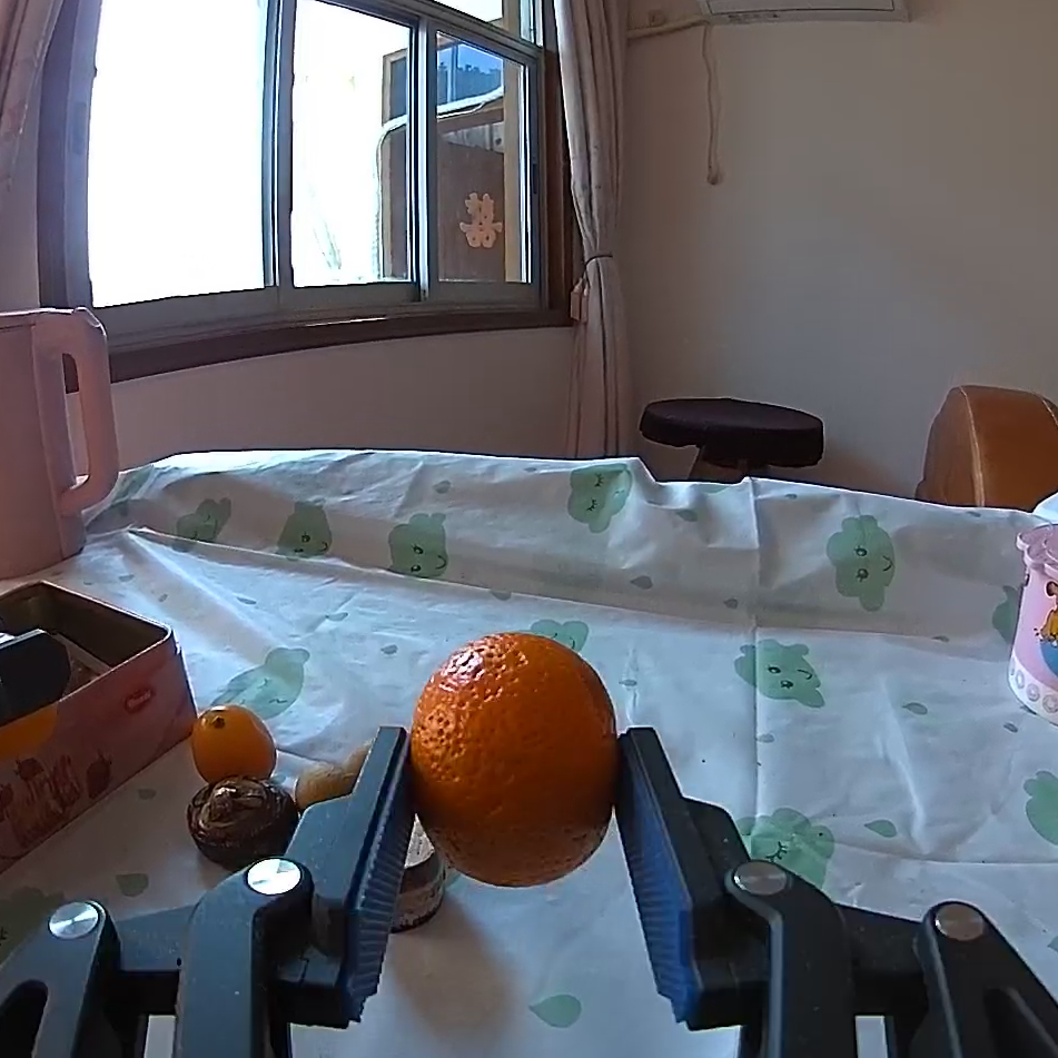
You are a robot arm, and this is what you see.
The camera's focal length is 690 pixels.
Q: To widen the gap between the dark round fruit at (238, 820) and the small orange fruit at (511, 739) by nudging only the small orange fruit at (511, 739), which side of the small orange fruit at (511, 739) do you touch, left or right, in the camera's view?
A: left
Q: If this camera image were flipped horizontally once, which side of the small orange fruit at (511, 739) would the dark round fruit at (238, 820) be on: right or left?
A: right
Q: Suppose scene points in front of the lens get negative z values. Which object's z is the maximum of the two, the dark round fruit at (238, 820) or the small orange fruit at (511, 739)?
A: the small orange fruit
Q: If a point cloud filter discards everything nearer than a cutoff distance, which of the dark round fruit at (238, 820) or the small orange fruit at (511, 739) could survive while the other is cut?
A: the dark round fruit
